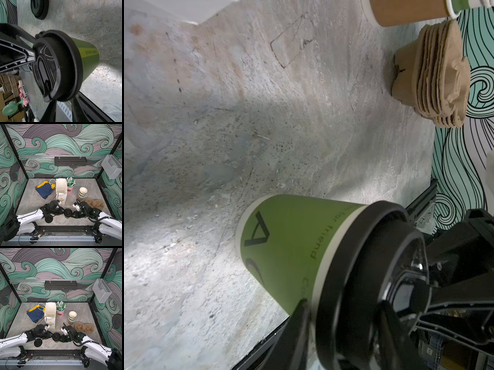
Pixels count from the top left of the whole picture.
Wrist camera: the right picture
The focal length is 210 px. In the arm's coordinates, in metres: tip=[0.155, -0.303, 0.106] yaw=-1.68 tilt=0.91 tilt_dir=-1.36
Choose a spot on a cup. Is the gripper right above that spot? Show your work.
Cup: at (285, 243)
Going straight down, the gripper lands at: (338, 310)
Gap right in the image ≈ 0.002 m
Gap up in the image ≈ 0.017 m
Image right, in the arm's axes = (cos(yaw), sin(yaw)) = (cos(-1.68), sin(-1.68)) = (-0.109, -0.994)
Image up, in the arm's axes = (-sin(yaw), cos(yaw)) = (0.994, -0.109)
Move = gap right * image right + gap up * image up = 0.002 * (-0.109, -0.994) + 0.017 * (0.994, -0.109) = (0.017, -0.004) m
Goal = tip + move = (0.155, -0.303) + (0.017, -0.004) = (0.172, -0.307) m
Length of the move = sqrt(0.017^2 + (-0.004)^2) = 0.017 m
Lined up (within 0.02 m)? 0.017 < 0.02, so yes
